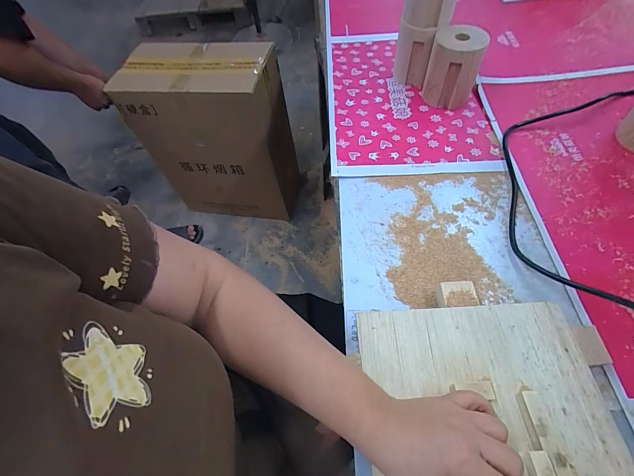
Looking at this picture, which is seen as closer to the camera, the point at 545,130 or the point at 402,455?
the point at 402,455

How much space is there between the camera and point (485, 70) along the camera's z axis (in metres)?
0.60

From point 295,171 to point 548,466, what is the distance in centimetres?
123.5

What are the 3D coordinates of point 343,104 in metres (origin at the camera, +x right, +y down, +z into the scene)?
(0.049, -0.243, 0.579)

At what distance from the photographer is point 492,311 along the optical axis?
0.33 m

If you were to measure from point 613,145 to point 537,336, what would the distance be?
0.38 meters

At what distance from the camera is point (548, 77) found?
0.59 meters

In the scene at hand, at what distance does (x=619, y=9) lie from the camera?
2.287 ft

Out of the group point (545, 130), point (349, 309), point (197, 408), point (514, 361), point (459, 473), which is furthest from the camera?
point (545, 130)

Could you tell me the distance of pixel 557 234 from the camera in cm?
41.1

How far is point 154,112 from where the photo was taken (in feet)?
3.07

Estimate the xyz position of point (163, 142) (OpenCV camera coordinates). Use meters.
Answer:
(-0.495, -0.310, 1.023)

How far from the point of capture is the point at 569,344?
308 mm

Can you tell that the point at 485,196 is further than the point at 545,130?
No

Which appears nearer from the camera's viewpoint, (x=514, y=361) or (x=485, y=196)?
(x=514, y=361)

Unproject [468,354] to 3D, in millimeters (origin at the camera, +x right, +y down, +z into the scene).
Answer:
(149, 115, 309)

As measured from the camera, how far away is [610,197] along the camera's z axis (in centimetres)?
43.9

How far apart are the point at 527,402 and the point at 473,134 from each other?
0.41 metres

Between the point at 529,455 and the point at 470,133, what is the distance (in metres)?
0.45

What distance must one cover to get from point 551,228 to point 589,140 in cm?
19.9

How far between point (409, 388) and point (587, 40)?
81.7cm

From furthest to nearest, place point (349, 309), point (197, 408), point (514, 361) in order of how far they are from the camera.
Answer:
point (349, 309) > point (514, 361) > point (197, 408)

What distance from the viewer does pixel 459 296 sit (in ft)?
1.13
